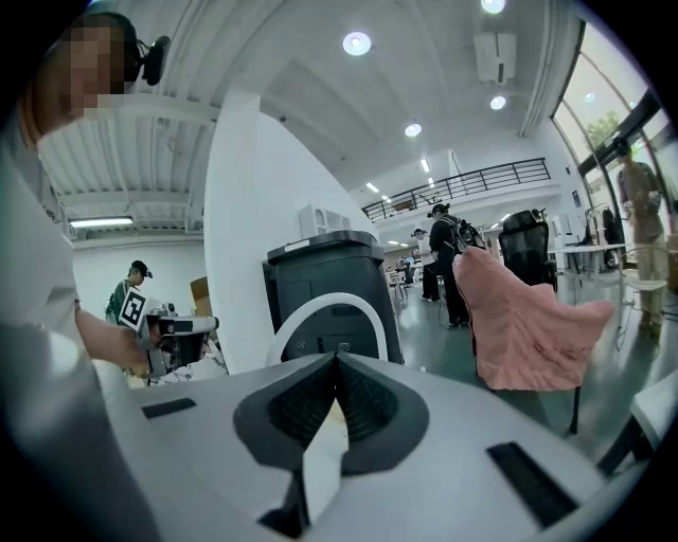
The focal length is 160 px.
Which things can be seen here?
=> There are gripper jaws, a dark lidded bin, pink fabric over a chair, a black office chair, tables, ceiling lights, a railing, large windows and several people.
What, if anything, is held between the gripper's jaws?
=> A thin, pale, flat piece
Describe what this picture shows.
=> A fisheye view from a gripper shows a bright indoor workspace with white walls, a large dark bin, a chair draped in pink fabric, and several people standing around.
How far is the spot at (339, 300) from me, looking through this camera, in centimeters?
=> around 21.6 cm
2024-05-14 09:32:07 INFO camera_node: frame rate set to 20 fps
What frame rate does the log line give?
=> 20 fps
